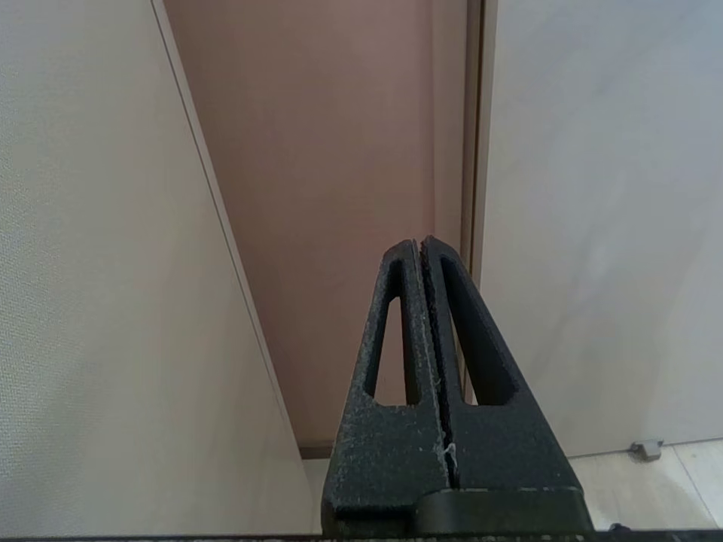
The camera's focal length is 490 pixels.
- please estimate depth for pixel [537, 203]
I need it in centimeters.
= 56.2
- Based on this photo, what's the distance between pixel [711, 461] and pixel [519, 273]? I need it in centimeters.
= 55.7
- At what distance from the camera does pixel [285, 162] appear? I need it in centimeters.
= 60.0
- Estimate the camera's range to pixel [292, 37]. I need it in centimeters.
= 51.9
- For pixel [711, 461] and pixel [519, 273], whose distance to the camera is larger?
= pixel [711, 461]
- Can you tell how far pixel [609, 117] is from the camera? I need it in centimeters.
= 50.1
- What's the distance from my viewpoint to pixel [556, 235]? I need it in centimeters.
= 58.7
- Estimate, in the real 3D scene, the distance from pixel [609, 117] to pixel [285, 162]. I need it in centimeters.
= 36.4
